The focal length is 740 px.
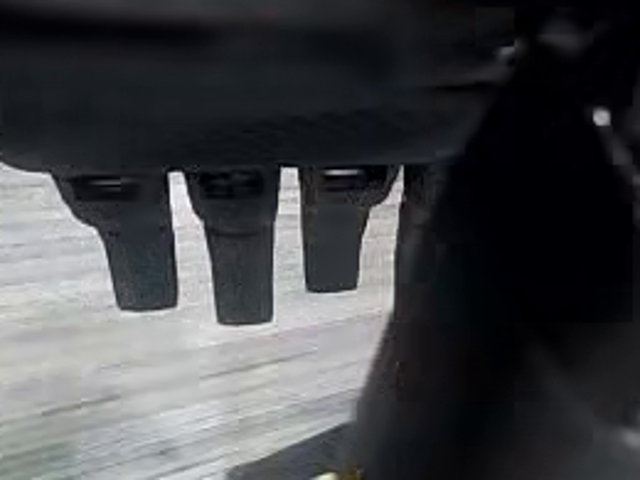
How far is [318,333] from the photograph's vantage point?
25.37 inches

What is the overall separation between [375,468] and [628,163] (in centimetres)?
3.9

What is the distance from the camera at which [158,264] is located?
15.0cm

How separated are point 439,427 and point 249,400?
1.813 ft

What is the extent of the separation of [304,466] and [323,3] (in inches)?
23.29

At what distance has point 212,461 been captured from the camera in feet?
1.90

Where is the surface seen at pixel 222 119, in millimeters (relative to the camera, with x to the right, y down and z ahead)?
(-11, -13, 81)

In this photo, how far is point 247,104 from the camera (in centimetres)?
7.7

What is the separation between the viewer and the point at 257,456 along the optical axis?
0.60 meters

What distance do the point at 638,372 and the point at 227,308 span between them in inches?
4.49

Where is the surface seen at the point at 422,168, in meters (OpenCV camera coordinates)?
(0.014, -0.010, 0.099)

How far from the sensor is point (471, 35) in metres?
0.07

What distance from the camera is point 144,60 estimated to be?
66mm

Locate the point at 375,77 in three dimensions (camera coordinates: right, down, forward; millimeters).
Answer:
(5, -16, 72)

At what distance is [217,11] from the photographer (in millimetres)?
60

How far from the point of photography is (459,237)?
6.8 cm
